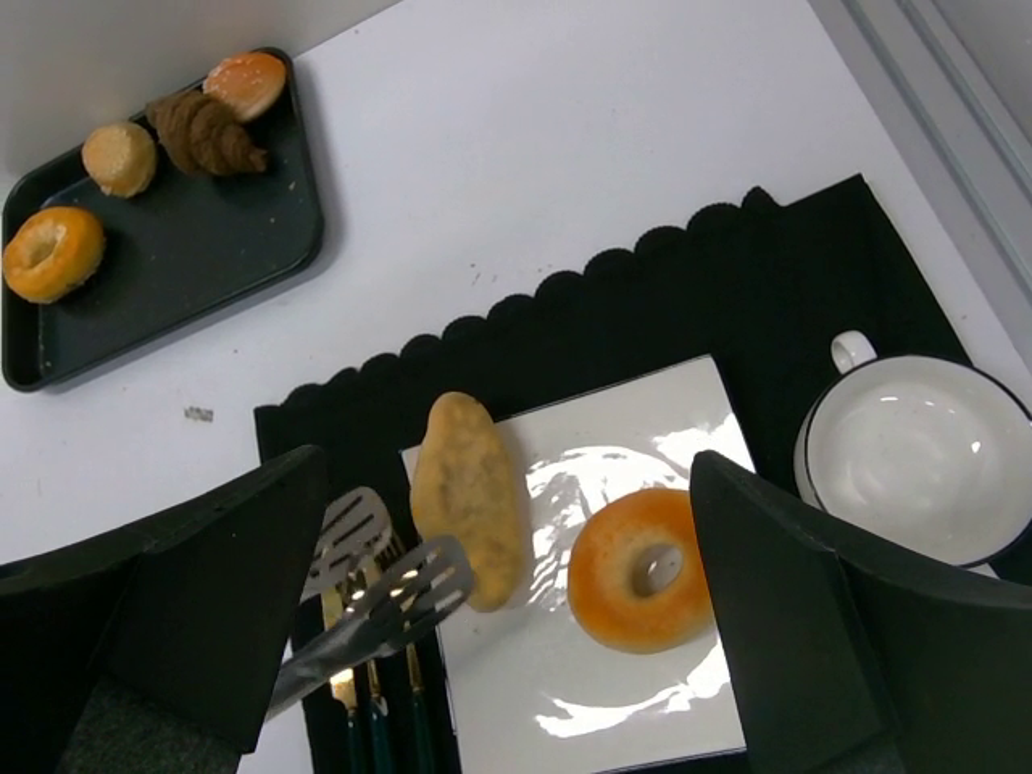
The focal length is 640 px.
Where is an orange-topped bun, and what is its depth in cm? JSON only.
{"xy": [245, 81], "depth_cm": 54.5}
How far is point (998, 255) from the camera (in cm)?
37.4
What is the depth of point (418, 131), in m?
0.525
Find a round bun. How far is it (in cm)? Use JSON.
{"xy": [632, 616], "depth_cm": 33.5}
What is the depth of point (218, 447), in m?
0.501
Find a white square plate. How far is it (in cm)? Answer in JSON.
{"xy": [545, 700], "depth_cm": 36.7}
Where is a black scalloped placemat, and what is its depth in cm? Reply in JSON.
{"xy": [753, 286], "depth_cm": 40.0}
